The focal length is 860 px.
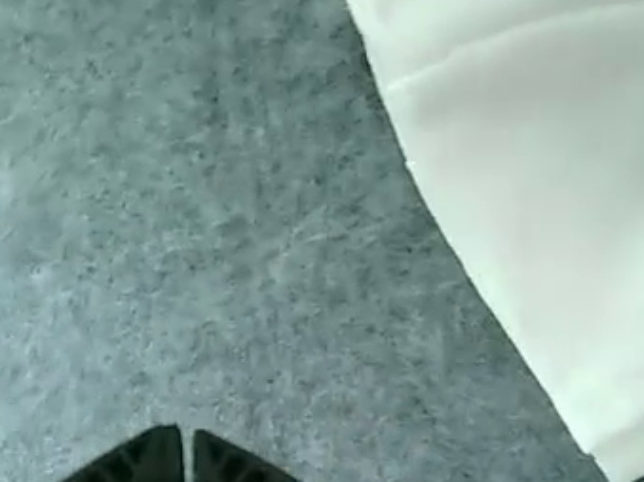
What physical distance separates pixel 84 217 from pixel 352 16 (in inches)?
3.20

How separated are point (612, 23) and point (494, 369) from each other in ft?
0.27

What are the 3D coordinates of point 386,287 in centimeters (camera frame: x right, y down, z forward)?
(1.5, 1.1, 21.1)

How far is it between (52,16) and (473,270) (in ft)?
0.39

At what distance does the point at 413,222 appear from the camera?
0.691 feet

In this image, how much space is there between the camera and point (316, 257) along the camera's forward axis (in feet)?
0.69

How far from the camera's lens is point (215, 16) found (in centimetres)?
20.7

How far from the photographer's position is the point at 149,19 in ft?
0.68

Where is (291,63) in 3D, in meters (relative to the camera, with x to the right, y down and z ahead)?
(-0.007, -0.042, 0.208)

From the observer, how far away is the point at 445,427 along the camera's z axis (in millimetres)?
217

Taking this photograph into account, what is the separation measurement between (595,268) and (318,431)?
0.08 m

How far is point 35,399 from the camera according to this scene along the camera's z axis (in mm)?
225

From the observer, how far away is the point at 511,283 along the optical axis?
0.21 m

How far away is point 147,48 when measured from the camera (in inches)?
8.24

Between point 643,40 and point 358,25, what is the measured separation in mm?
61

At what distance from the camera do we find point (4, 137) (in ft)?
0.70

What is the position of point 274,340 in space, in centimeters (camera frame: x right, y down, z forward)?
(-1.2, 2.5, 21.4)

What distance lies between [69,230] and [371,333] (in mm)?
81
